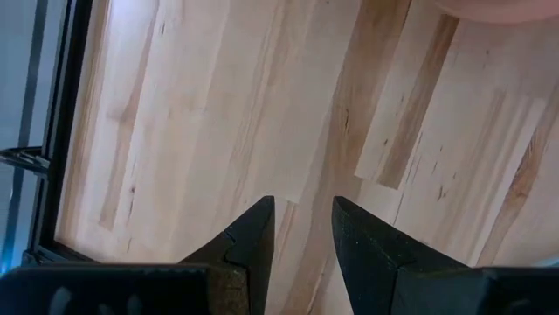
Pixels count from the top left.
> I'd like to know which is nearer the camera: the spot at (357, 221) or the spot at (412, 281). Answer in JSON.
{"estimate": "spot at (412, 281)"}
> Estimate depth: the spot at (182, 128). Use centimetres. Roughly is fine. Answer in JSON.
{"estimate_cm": 33}
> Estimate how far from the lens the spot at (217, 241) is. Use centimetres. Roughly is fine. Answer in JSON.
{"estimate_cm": 7}
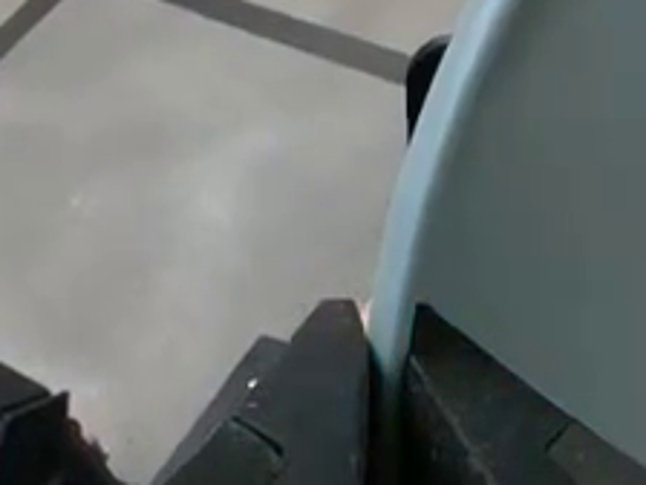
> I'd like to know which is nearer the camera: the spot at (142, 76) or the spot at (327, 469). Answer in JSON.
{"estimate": "spot at (327, 469)"}
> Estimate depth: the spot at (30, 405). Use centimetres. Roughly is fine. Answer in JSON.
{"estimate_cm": 97}
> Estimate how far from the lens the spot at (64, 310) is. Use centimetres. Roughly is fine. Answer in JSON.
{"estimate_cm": 149}
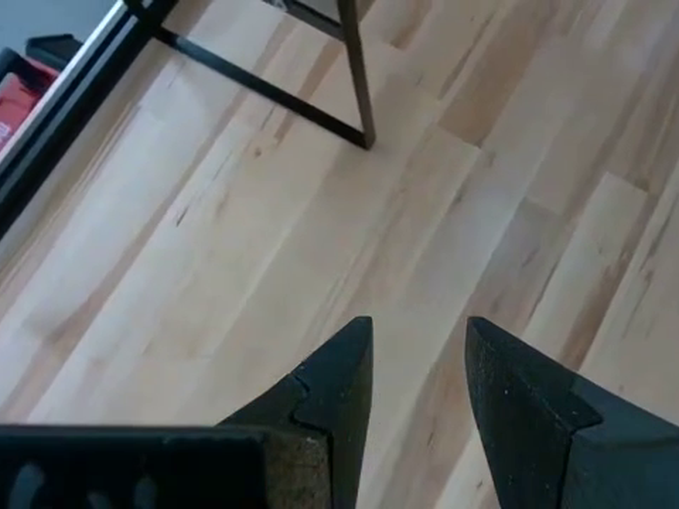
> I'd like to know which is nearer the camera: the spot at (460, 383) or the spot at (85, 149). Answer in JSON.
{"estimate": "spot at (460, 383)"}
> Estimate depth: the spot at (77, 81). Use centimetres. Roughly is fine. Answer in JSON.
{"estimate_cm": 36}
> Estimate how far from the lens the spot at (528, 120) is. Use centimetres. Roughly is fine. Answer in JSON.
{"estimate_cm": 34}
